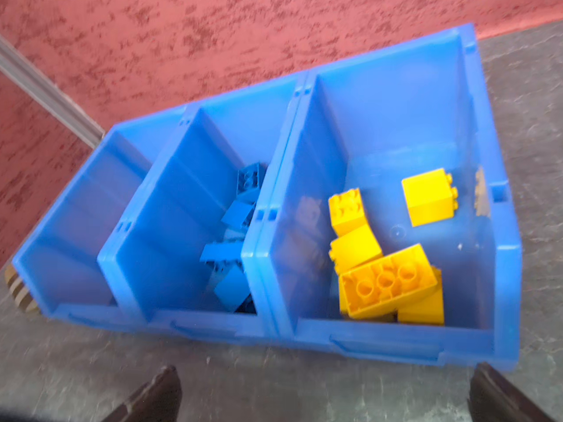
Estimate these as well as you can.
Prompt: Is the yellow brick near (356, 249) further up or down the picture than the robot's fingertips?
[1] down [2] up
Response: 2

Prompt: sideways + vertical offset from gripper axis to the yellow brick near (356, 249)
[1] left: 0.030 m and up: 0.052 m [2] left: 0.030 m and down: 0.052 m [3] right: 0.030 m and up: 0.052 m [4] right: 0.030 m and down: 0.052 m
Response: 4

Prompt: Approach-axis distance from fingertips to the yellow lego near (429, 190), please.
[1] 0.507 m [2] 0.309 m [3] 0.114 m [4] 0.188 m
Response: 4

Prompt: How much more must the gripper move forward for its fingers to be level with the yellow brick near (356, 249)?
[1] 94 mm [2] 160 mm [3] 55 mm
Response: 2

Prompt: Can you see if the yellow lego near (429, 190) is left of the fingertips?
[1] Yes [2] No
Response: 2

